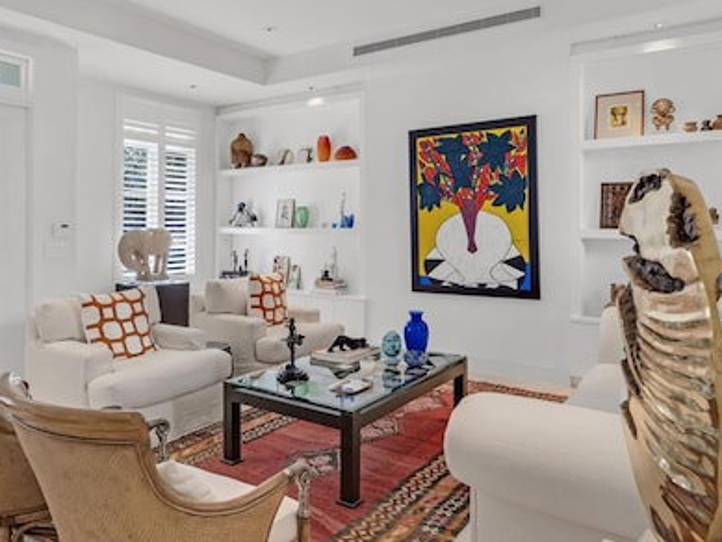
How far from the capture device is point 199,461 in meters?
3.19

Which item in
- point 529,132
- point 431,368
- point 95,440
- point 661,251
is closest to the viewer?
point 661,251

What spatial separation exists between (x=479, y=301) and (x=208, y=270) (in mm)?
3196

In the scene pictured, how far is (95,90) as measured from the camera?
549 cm

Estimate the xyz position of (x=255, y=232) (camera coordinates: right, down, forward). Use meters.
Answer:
(-1.24, -0.44, 6.76)

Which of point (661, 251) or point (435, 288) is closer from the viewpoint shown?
point (661, 251)

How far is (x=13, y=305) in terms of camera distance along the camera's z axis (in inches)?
174

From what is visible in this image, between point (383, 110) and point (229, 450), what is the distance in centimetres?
380

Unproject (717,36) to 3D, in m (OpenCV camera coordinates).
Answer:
(2.45, -1.64, 4.35)

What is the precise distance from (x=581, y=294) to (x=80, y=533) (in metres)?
4.34

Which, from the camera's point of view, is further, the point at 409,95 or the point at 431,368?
the point at 409,95

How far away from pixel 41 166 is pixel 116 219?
1.33 metres

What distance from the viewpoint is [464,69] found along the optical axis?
5399 mm

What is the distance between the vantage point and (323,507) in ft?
8.96

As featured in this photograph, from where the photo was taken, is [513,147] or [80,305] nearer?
[80,305]

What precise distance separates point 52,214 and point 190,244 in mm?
2085

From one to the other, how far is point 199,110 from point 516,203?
3705mm

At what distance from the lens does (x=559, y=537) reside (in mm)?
1702

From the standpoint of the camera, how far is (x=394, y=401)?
3079 mm

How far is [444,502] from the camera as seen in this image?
2.84 meters

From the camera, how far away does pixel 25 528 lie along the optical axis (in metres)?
1.93

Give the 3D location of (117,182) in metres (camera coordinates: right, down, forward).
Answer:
(-2.45, -0.89, 5.74)

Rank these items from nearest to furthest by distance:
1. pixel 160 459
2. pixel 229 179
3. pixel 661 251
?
pixel 661 251
pixel 160 459
pixel 229 179
